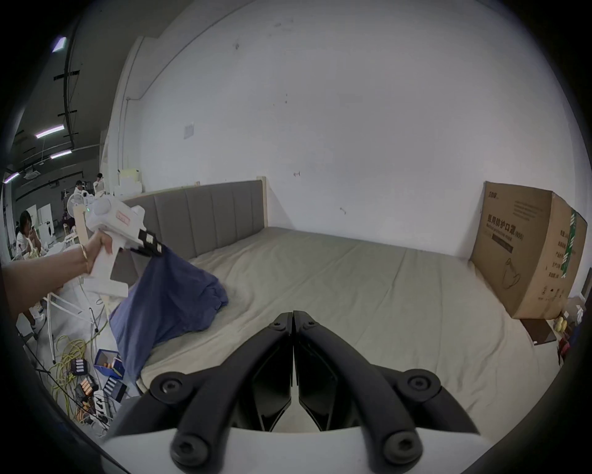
> Estimate the distance from the camera to the spot at pixel (229,170). No need to be exact. Answer in a sentence.
The spot at pixel (229,170) lies at roughly 142 cm from the camera.
> Determine the distance from the spot at pixel (283,170) to the spot at pixel (164,157). No need to be exact. Answer in a sentence.
The distance of the spot at pixel (283,170) from the spot at pixel (164,157) is about 212 cm.
> Say the depth of the spot at pixel (343,334). No need to be exact. Answer in a sentence.
Seen from the camera, the spot at pixel (343,334) lies at a depth of 40 cm.
